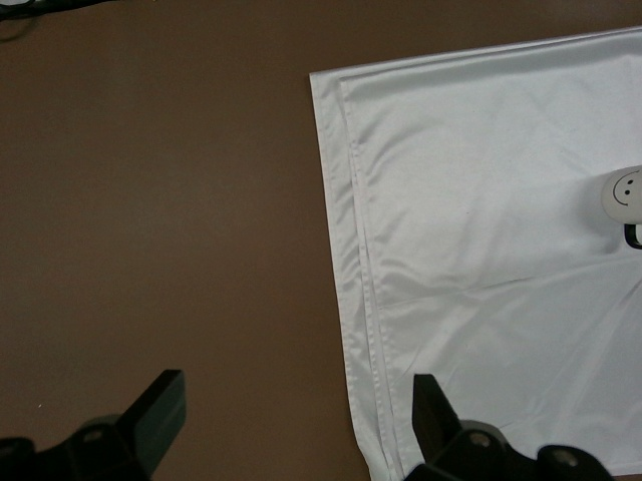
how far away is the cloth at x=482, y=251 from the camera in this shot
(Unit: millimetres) The depth is 609 mm.
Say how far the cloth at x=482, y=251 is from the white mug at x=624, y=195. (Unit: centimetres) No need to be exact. 21 cm
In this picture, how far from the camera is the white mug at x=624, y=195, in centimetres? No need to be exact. Somewhere near 55 cm.
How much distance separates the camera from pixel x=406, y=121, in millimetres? Pixel x=406, y=121 sits about 595 mm away.
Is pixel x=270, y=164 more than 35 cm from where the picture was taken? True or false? true
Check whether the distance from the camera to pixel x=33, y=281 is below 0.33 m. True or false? false
